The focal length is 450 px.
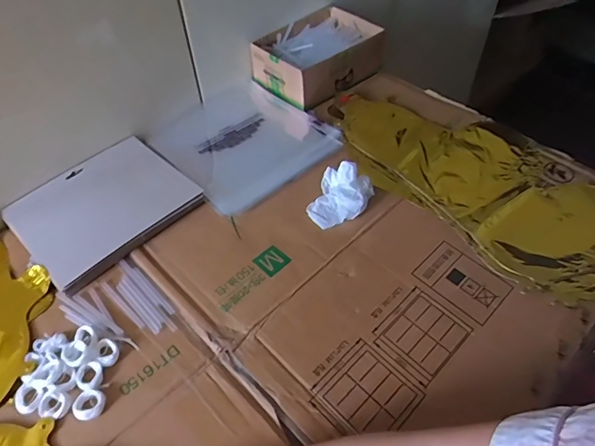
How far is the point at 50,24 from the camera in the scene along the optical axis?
566 mm

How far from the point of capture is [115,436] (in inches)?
15.84

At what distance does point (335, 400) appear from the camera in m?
0.424

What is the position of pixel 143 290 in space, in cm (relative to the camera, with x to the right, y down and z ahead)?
(-17.3, 7.5, 50.4)

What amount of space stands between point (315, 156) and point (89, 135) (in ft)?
1.077

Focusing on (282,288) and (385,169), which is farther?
(385,169)

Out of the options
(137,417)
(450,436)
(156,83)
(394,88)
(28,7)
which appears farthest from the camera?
(394,88)

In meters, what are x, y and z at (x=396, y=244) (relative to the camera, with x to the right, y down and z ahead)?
(0.120, 0.025, 0.543)

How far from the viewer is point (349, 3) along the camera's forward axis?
47.97 inches

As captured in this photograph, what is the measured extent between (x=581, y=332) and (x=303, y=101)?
47.9 cm

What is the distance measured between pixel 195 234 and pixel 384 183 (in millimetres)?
263

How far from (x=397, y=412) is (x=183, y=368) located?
0.210m

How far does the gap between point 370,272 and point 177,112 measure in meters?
0.397

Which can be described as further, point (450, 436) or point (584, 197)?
point (584, 197)

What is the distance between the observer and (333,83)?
71.6 centimetres

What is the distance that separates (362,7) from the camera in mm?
1227

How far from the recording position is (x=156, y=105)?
67.0cm

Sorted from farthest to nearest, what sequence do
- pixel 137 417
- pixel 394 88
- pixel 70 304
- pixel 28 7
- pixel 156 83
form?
pixel 394 88 > pixel 156 83 > pixel 28 7 > pixel 70 304 > pixel 137 417

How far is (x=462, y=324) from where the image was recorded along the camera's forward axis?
478 mm

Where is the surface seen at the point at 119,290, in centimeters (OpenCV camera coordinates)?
(-20.0, 7.6, 50.4)

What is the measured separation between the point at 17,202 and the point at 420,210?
1.686ft

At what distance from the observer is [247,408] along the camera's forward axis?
1.381 ft

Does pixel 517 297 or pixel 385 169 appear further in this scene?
pixel 385 169
